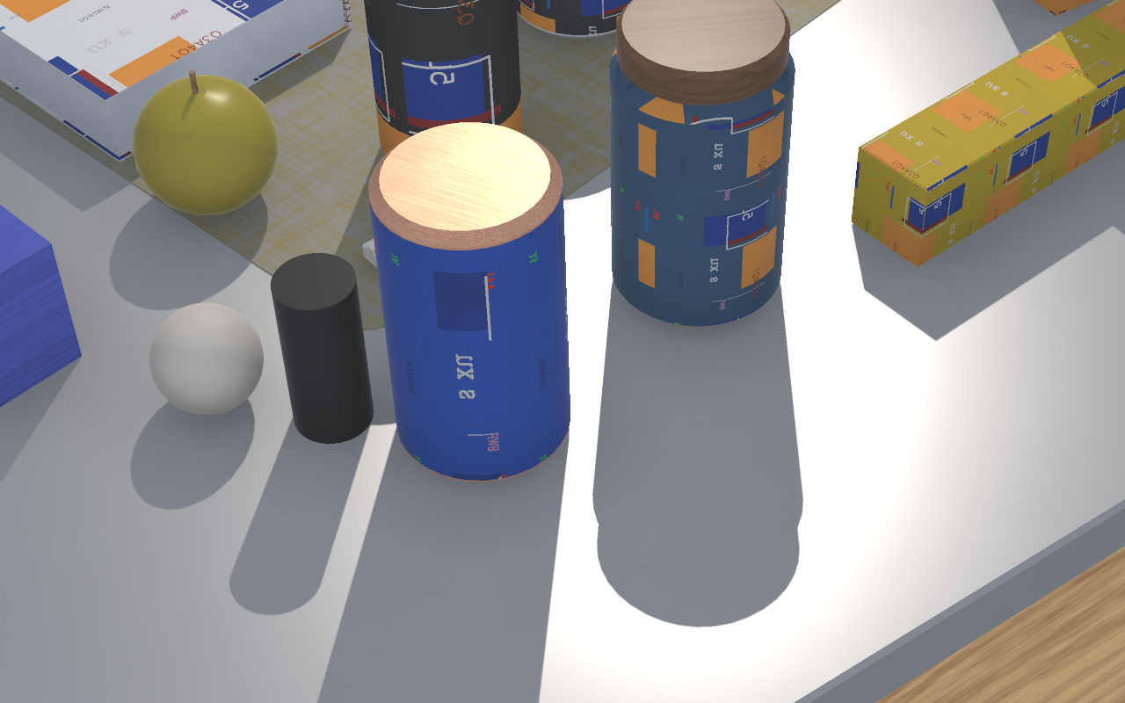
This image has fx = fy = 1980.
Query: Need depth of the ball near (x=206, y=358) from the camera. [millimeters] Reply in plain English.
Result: Somewhere near 732 mm.
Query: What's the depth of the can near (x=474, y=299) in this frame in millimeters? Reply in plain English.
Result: 664 mm or so.
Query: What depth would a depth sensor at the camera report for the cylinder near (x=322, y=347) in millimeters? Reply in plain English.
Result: Somewhere near 714 mm.
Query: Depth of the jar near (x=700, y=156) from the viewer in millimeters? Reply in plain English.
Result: It's 722 mm away.
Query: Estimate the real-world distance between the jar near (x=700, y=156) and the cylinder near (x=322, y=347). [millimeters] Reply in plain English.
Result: Somewhere around 153 mm.
